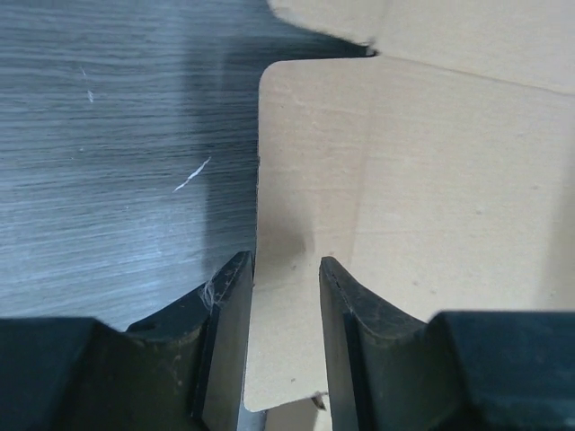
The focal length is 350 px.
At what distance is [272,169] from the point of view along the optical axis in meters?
0.167

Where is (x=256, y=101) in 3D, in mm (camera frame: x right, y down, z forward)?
(-16, -59, 178)

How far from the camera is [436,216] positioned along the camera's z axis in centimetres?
21.7

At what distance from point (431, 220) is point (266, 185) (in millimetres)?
111

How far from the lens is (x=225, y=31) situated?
159 millimetres

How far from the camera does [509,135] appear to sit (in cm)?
21.8

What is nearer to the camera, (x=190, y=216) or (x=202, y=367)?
(x=202, y=367)

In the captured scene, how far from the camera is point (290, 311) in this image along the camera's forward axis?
19.0cm

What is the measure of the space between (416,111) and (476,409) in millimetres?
182

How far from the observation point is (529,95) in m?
0.214

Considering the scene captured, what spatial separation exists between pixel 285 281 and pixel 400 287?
0.268 feet

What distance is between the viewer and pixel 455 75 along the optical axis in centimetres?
19.2

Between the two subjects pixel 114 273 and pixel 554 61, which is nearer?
pixel 114 273

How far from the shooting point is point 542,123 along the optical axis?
22.4 centimetres

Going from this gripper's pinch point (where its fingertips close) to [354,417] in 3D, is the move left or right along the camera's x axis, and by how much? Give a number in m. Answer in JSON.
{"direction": "right", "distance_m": 0.017}

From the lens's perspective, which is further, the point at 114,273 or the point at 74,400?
the point at 114,273

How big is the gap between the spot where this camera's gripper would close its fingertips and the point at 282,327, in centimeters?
5.9

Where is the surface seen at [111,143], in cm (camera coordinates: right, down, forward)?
(-8.0, -3.4, 15.9)

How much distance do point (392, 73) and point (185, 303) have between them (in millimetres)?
152

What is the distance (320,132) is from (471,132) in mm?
100

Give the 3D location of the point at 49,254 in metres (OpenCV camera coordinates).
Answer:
(-0.115, 0.018, 0.167)

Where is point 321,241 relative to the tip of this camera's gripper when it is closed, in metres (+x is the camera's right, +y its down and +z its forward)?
(0.020, -0.004, 0.039)

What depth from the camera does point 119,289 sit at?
18.9 cm

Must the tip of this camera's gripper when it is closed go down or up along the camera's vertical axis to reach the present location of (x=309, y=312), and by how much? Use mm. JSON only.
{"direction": "down", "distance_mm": 36}

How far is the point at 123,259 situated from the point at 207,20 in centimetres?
12.4

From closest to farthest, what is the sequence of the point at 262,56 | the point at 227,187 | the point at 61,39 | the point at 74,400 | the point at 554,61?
the point at 74,400 → the point at 61,39 → the point at 262,56 → the point at 227,187 → the point at 554,61

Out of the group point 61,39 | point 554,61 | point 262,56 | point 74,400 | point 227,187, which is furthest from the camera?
point 554,61
